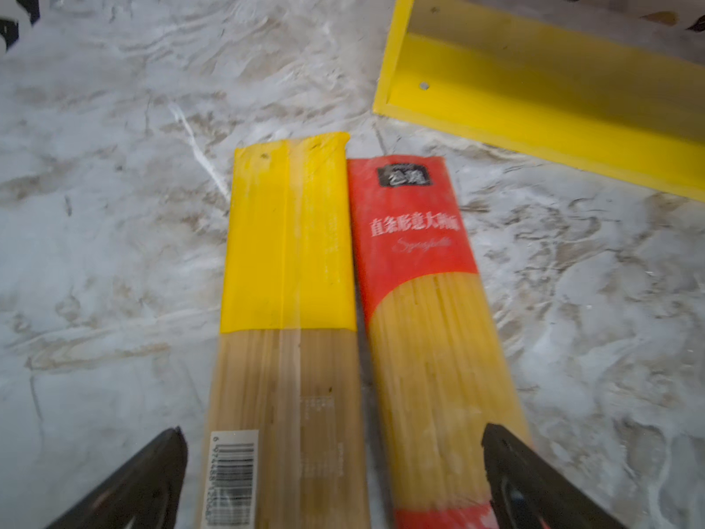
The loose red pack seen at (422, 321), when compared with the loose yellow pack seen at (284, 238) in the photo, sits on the right.
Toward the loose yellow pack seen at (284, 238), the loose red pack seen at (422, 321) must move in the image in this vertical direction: up.
